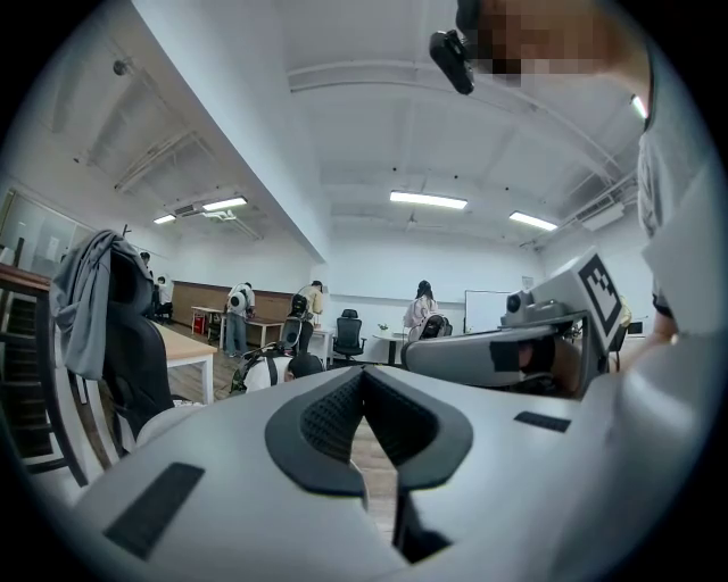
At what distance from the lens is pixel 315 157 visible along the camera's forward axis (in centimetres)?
211.0

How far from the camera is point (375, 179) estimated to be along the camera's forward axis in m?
2.528

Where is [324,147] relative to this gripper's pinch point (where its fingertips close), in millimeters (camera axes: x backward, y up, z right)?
(-1896, 2065, -554)

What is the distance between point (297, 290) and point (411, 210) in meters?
2.803

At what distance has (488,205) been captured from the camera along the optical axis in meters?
2.725

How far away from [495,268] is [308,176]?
13.815 feet

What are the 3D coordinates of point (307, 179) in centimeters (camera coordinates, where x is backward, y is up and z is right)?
(-204.3, 148.7, -75.3)

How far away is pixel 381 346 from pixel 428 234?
101.74 inches

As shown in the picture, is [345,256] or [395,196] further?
[345,256]

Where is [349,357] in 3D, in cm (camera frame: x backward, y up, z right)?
(-304.2, -129.4, -24.7)

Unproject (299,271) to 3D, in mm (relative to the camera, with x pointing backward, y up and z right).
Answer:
(-3488, 359, -1340)

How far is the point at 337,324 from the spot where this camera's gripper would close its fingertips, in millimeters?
3210

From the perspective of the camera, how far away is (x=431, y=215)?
3.232 meters

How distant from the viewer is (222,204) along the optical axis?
2305mm

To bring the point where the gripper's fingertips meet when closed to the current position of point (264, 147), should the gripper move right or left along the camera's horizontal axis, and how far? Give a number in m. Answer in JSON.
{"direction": "left", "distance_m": 0.856}

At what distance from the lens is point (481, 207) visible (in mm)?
2833

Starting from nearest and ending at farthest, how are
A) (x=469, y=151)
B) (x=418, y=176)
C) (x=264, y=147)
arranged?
(x=264, y=147) < (x=469, y=151) < (x=418, y=176)

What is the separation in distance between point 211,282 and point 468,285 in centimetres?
599.9

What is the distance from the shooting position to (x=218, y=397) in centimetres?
128.1

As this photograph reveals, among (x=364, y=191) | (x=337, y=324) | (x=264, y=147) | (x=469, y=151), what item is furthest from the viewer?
(x=337, y=324)

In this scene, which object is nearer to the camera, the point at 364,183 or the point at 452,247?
the point at 364,183

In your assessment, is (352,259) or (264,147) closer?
(264,147)

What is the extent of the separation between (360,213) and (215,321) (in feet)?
13.091

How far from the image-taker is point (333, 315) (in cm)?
336.5

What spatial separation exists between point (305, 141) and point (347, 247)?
2.122m

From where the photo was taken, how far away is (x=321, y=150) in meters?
2.060

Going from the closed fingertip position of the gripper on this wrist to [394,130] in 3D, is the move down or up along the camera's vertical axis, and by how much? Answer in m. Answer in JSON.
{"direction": "up", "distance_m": 2.066}
